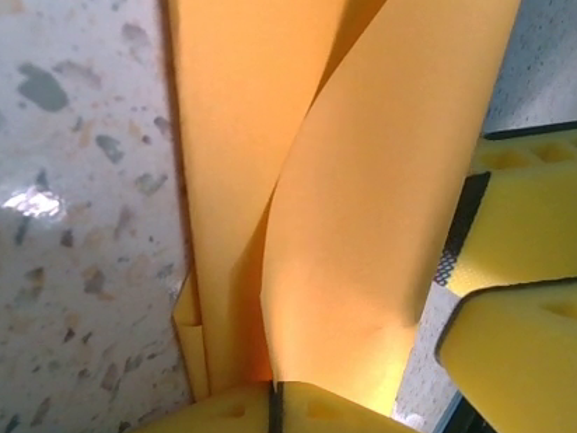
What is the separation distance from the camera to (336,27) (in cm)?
7.1

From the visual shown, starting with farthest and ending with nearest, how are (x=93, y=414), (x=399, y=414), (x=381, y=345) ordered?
(x=399, y=414), (x=381, y=345), (x=93, y=414)

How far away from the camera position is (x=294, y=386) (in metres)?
0.086

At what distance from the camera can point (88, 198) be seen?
0.173ft

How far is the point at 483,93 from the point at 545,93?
0.177 metres

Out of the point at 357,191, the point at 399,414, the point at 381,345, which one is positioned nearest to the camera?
the point at 357,191

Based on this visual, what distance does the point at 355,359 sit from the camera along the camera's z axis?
0.352 ft

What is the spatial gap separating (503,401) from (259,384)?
3.8cm

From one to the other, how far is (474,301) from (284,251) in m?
0.031

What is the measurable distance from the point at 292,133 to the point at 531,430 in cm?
5.8

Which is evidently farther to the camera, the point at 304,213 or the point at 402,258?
the point at 402,258

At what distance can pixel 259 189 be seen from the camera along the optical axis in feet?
0.235

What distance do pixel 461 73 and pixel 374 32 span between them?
2.0cm

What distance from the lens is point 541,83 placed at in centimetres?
23.1

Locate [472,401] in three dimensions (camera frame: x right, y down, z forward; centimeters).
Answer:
(3.0, 3.0, 9.0)

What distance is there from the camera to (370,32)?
7.5 centimetres

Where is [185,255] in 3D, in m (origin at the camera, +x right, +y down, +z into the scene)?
(-0.013, 0.005, 0.069)

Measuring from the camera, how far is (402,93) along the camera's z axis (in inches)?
3.26

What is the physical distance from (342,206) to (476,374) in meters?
0.034

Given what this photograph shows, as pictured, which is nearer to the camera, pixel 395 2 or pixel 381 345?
pixel 395 2

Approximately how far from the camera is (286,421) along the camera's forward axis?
0.074 metres

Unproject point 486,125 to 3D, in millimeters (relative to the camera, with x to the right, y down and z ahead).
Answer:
(64, -29, 178)

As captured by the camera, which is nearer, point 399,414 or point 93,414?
point 93,414
